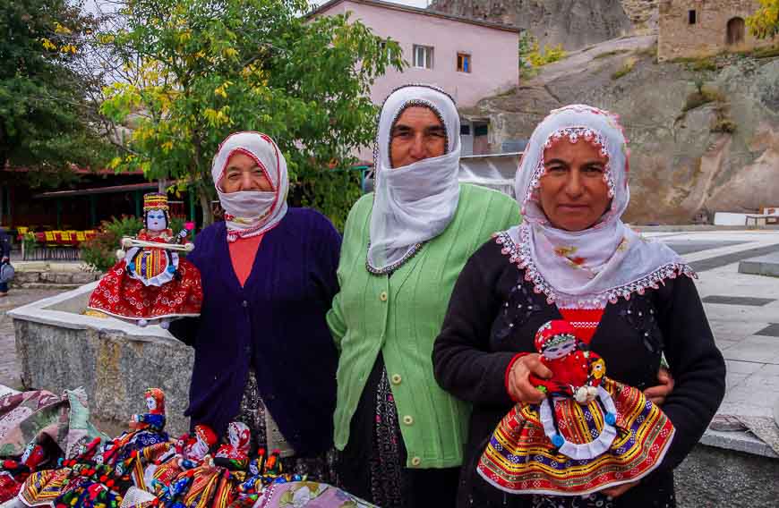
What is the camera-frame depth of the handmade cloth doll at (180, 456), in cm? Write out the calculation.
Edges: (145, 488), (217, 436)
True size parallel to the image plane ≈ 33.2 cm
Size in pixels = √((217 - 145)² + (488 - 436)²) = 89 px
Focal length ≈ 670 px
Depth = focal length × true size / size in pixels = 670 × 33.2 / 89 = 249.9 cm
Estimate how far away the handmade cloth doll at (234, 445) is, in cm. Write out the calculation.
Edges: (235, 421), (235, 469)
True size parallel to the image plane ≈ 17.0 cm
Size in pixels = 469 - 421 = 48 px
Depth = focal length × true size / size in pixels = 670 × 17.0 / 48 = 237.3 cm
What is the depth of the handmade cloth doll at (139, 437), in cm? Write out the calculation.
Edges: (163, 390), (107, 464)
True size parallel to the image plane ≈ 38.5 cm
Size in pixels = √((163 - 107)² + (464 - 390)²) = 93 px
Depth = focal length × true size / size in pixels = 670 × 38.5 / 93 = 277.4 cm
